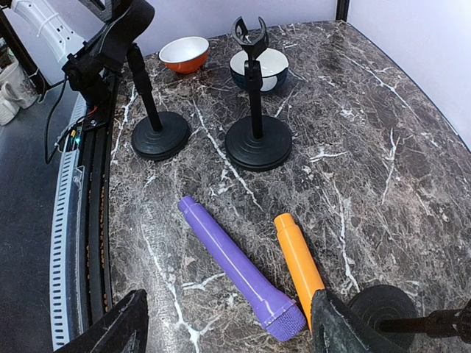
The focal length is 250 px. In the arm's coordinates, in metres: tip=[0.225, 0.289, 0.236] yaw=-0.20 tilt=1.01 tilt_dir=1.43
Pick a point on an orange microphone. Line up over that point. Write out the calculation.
Orange microphone: at (303, 270)
Spot straight below the gripper: (246, 314)
Error right in the image ~ 0.071 m
Error up in the image ~ 0.049 m
Image right, in the arm's axes = (cos(yaw), sin(yaw)) = (cos(-0.20), sin(-0.20)) = (0.980, -0.199)
Image up, in the arm's axes = (-sin(yaw), cos(yaw)) = (0.199, 0.980)
Move = error right * image right + error up * image up = 0.071 * (0.980, -0.199) + 0.049 * (0.199, 0.980) = (0.079, 0.034) m
Target = tip + move = (0.225, 0.289) + (0.079, 0.034) = (0.304, 0.323) m
Distance to move = sqrt(0.079**2 + 0.034**2) = 0.086 m
Lined up to begin with (within 0.02 m)? 0.086 >= 0.02, so no
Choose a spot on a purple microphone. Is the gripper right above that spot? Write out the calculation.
Purple microphone: at (280, 316)
Spot straight below the gripper: (246, 314)
Error right in the image ~ 0.039 m
Error up in the image ~ -0.004 m
Image right, in the arm's axes = (cos(yaw), sin(yaw)) = (cos(-0.20), sin(-0.20)) = (0.980, -0.199)
Image up, in the arm's axes = (-sin(yaw), cos(yaw)) = (0.199, 0.980)
Move = error right * image right + error up * image up = 0.039 * (0.980, -0.199) + (-0.004) * (0.199, 0.980) = (0.037, -0.012) m
Target = tip + move = (0.225, 0.289) + (0.037, -0.012) = (0.262, 0.277) m
Distance to move = sqrt(0.037**2 + (-0.012)**2) = 0.039 m
Lined up (within 0.02 m)? 0.039 >= 0.02, so no
